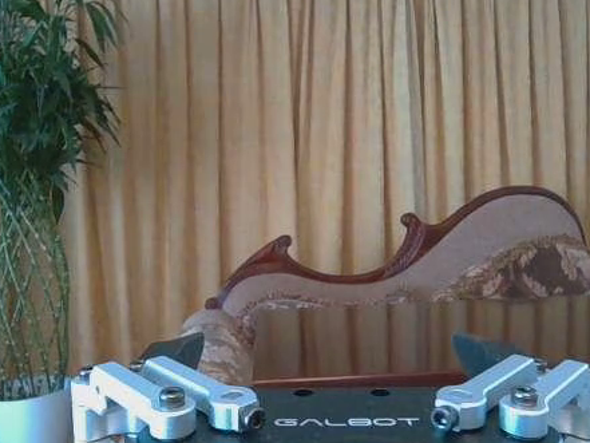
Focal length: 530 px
[request] So how much further back is pixel (x=488, y=51) than pixel (x=3, y=201), then? Roughly is fine. Say it as you would aloud.
[reply] Ninety-one centimetres
[request] Camera-to-pixel (x=92, y=101) range? Roughly is fine. Say it as you would aloud.
[reply] Two hundred eleven centimetres
[request] Does the camera see pixel (x=236, y=349) from a shorter distance than pixel (x=147, y=297)? Yes or no?
[reply] Yes
[request] Distance of pixel (x=122, y=245) from the lens? Roughly is fine. Say it as you would aloud.
[reply] Two hundred seventy-four centimetres
[request] distance camera pixel (x=27, y=382)
Roughly is fine. Say it as you would aloud.
[reply] Two hundred ten centimetres
[request] how far pixel (x=3, y=201) from pixel (x=122, y=245)
Roughly is fine. Say it as you would aloud.
[reply] Eighty centimetres
[request] Please determine how far apart pixel (x=92, y=101) and pixel (x=147, y=297) are. Roughly is fine. Say it as you would aloud.
[reply] One hundred eleven centimetres
